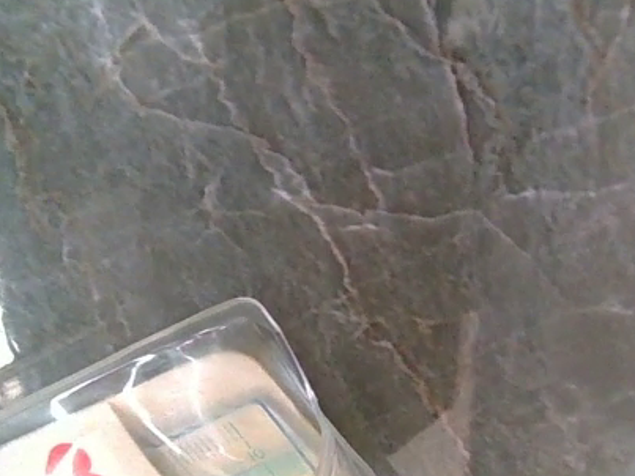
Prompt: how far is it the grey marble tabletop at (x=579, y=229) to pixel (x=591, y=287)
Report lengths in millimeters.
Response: Close to 10 millimeters.

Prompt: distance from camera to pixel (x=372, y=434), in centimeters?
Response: Around 9.4 centimeters.

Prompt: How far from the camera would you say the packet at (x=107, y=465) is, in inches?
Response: Close to 3.6 inches.

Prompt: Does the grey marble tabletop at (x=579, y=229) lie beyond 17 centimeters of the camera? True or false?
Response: False.

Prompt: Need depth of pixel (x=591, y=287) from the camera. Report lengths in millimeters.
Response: The depth is 85 millimeters.

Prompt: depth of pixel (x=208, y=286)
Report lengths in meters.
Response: It's about 0.084 meters away.

